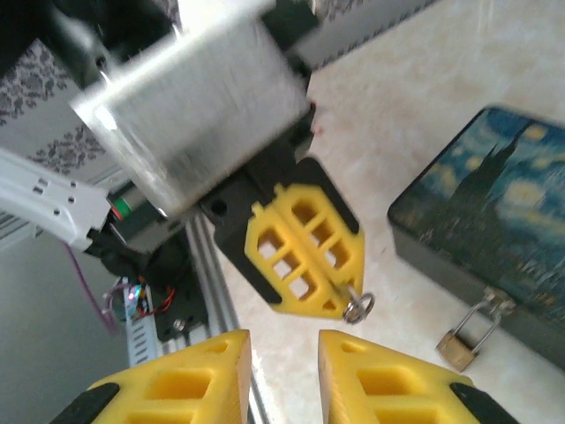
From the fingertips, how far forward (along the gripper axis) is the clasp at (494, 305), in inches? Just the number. 6.2
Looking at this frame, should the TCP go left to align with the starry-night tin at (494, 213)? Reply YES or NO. NO
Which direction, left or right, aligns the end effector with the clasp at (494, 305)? right
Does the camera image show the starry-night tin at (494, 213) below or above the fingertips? above
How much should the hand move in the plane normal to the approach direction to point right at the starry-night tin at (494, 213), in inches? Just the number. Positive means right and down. 7.4, 2.3
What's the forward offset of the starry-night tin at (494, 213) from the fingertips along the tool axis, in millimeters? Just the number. 206
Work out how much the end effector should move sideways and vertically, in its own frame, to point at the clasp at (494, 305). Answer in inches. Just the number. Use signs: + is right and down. 7.0, 4.7
